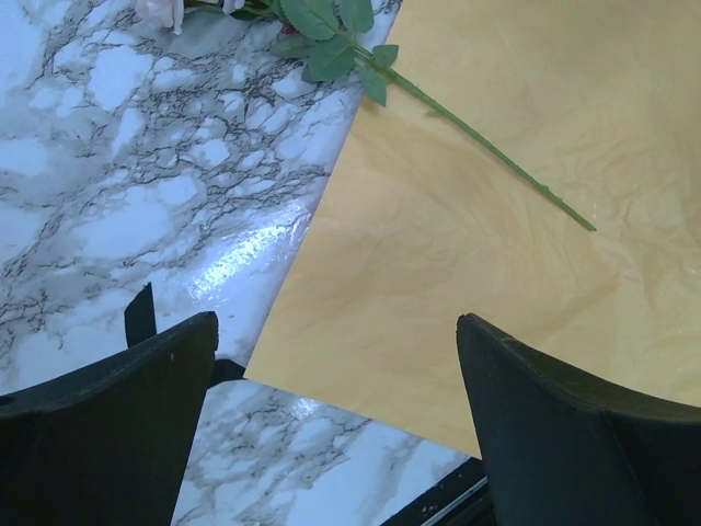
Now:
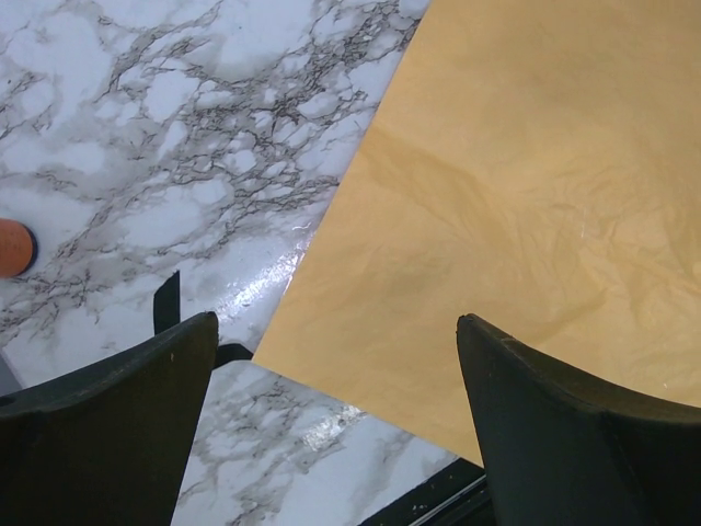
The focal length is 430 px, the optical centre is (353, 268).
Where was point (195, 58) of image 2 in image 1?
[145, 30]
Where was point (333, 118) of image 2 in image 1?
[314, 97]
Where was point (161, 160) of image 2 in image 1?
[116, 156]
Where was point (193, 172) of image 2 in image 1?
[156, 168]
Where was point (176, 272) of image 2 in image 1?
[148, 285]
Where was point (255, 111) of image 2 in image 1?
[223, 92]
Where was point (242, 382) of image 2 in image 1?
[234, 400]
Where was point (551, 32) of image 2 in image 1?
out of view
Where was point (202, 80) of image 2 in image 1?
[156, 57]
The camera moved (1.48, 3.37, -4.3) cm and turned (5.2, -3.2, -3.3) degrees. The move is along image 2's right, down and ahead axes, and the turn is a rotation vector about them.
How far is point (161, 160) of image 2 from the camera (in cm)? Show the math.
Same point in image 1: (116, 156)
Lens distortion: small
Without the rotation = (116, 156) rotated by (-5.2, 3.2, 3.3) degrees = (156, 187)
Shift in y = 187 - 160 = 27 px
Pixels from centre = 187 - 268 = -81 px
Depth = (focal length · move down - pixels from centre · move ahead) / shift = (430 · 3.37 - (-81) · (-4.3)) / 27 = (1449.1 - 348.3) / 27 = 1100.8 / 27 = 40.8 cm
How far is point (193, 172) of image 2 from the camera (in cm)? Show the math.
Same point in image 1: (156, 168)
Lens distortion: small
Without the rotation = (156, 168) rotated by (-5.2, 3.2, 3.3) degrees = (192, 200)
Shift in y = 200 - 172 = 28 px
Pixels from centre = 200 - 268 = -68 px
Depth = (focal length · move down - pixels from centre · move ahead) / shift = (430 · 3.37 - (-68) · (-4.3)) / 28 = (1449.1 - 292.4) / 28 = 1156.7 / 28 = 41.3 cm
